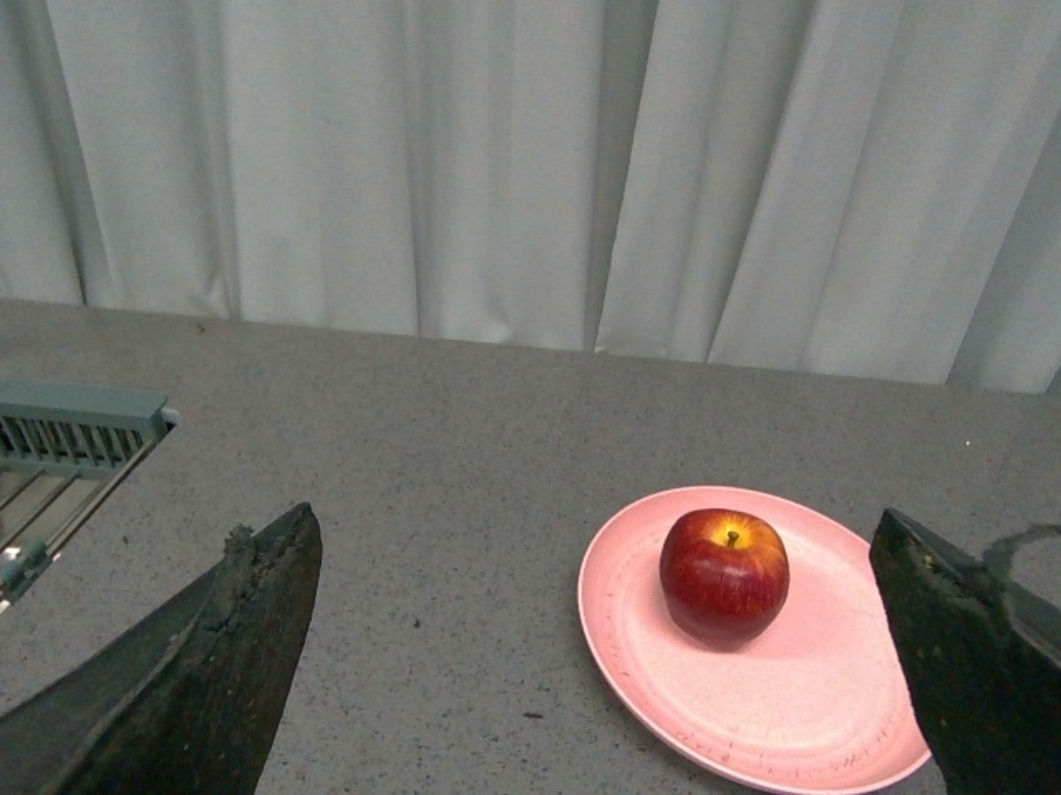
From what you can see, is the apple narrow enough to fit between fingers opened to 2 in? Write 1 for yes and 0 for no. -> 0
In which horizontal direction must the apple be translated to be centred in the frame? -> left
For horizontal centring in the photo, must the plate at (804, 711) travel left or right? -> left
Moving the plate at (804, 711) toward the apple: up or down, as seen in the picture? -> up
